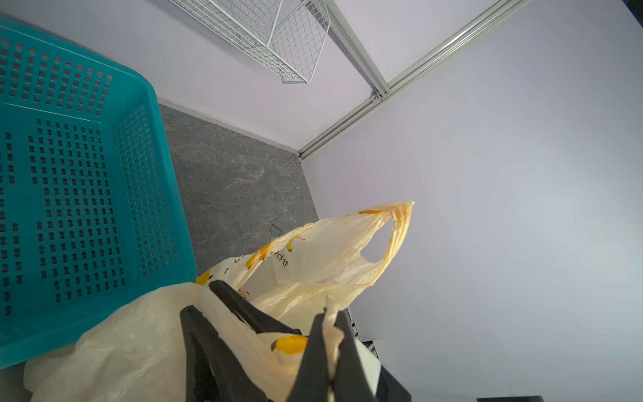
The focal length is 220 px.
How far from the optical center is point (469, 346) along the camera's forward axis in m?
0.653

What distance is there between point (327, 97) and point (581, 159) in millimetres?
689

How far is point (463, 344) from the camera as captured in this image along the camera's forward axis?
0.660m

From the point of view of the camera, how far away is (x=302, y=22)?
441 mm

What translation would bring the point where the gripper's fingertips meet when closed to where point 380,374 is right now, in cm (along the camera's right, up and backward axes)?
(3.2, -4.2, -3.3)

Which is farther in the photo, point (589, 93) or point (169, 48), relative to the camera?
point (589, 93)

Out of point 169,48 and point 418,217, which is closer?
point 169,48

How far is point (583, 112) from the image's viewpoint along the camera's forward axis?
55.7 centimetres

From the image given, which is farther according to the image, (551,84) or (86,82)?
(551,84)

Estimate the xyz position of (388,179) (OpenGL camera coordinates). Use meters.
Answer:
(0.223, 0.060, -0.793)

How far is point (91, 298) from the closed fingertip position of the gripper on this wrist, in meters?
0.379

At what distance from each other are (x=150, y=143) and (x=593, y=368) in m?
1.035

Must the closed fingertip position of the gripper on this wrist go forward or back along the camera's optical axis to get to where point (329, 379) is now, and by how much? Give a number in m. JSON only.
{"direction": "back", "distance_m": 0.030}

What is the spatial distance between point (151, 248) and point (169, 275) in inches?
2.28

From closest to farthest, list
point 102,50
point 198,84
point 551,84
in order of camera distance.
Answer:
point 102,50, point 198,84, point 551,84

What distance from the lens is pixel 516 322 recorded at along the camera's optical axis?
0.604 m

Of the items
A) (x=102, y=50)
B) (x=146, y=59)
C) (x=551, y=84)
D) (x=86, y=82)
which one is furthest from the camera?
(x=551, y=84)

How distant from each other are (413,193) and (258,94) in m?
0.555

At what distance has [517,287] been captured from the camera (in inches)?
23.84

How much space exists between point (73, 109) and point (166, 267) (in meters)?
0.283

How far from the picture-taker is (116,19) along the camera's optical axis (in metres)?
0.381

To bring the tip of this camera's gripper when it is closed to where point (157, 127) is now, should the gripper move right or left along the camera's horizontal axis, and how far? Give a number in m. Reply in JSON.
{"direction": "left", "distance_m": 0.270}

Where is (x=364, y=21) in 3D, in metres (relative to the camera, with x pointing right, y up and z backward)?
(0.094, 0.394, -0.540)

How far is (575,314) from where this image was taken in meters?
0.550

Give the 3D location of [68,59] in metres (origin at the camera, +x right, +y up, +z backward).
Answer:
(-0.357, 0.179, -0.313)

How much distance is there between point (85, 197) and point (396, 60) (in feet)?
2.592

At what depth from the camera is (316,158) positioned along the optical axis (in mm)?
949
